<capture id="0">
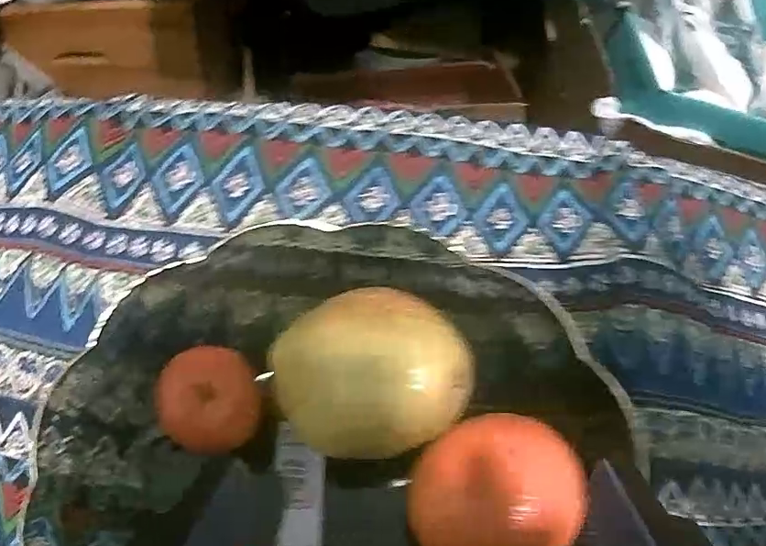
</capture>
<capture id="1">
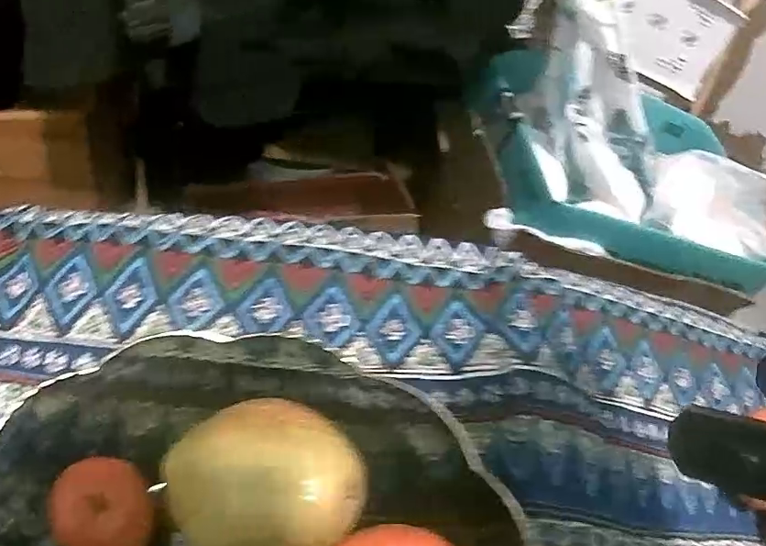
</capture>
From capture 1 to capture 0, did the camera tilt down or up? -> down
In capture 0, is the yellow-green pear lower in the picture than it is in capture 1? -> no
